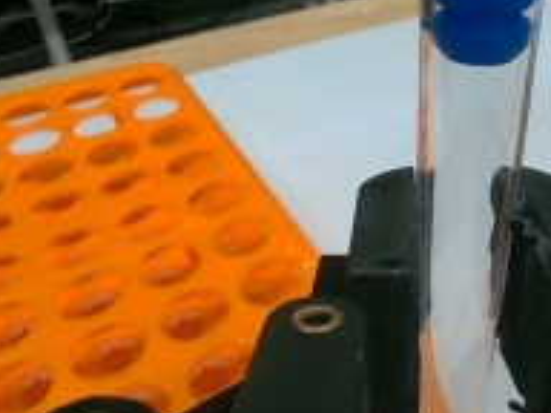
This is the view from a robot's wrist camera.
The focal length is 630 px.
The point at (41, 156) from the orange rack at pixel (38, 288), distance? A rough figure will do.
Answer:
It's about 7 cm.
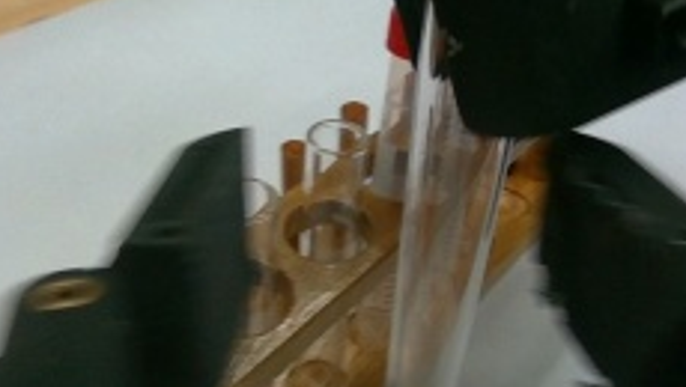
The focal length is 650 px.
The point at (383, 126) from the point at (684, 328), distance? A rough figure will do.
Answer:
It's about 11 cm.
